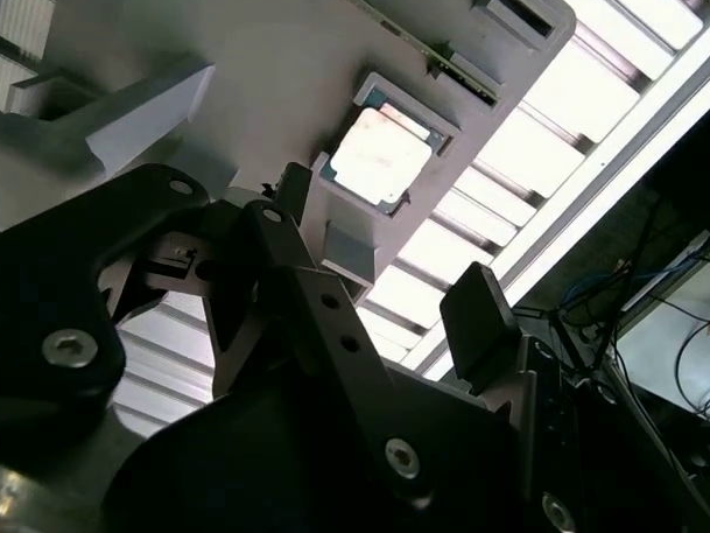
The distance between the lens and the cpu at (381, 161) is 9.5 inches.
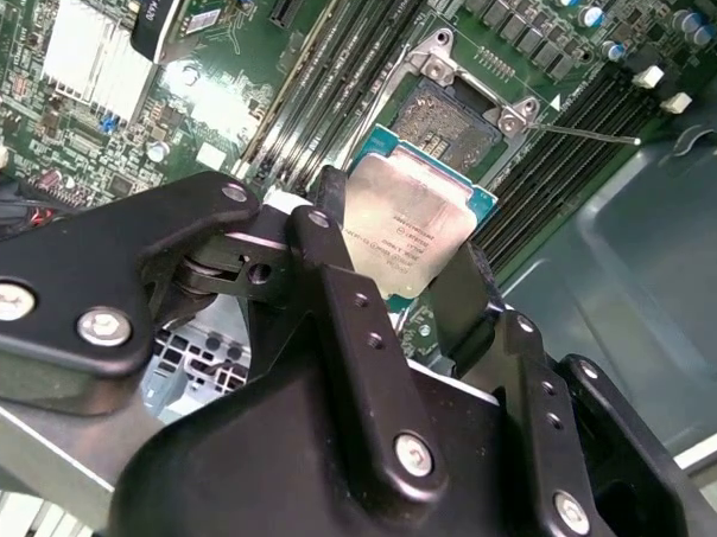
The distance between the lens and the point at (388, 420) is 2.5 inches.
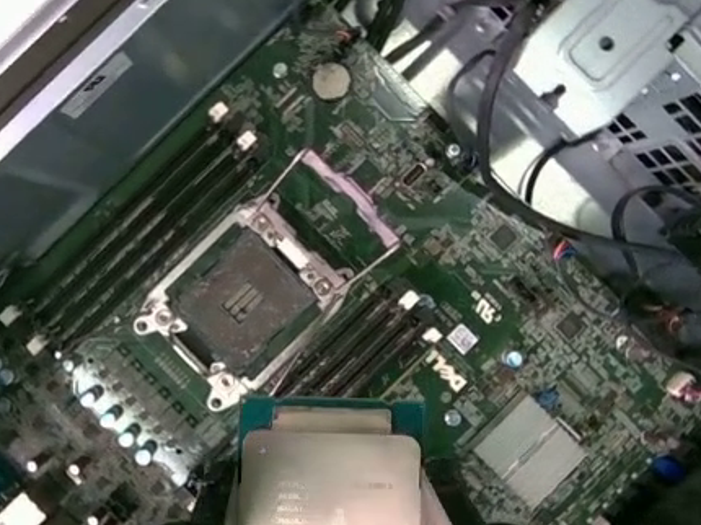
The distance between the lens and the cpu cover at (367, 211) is 13.5 inches.
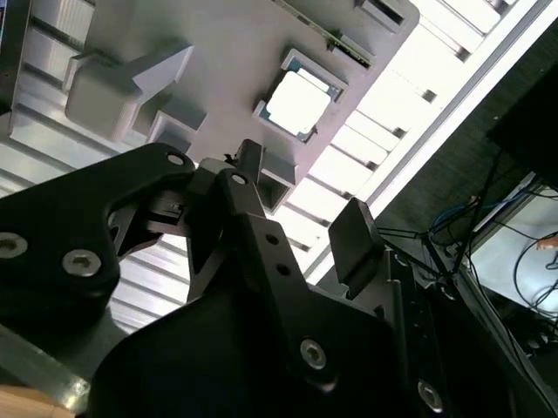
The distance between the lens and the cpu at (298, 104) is 11.2 inches.
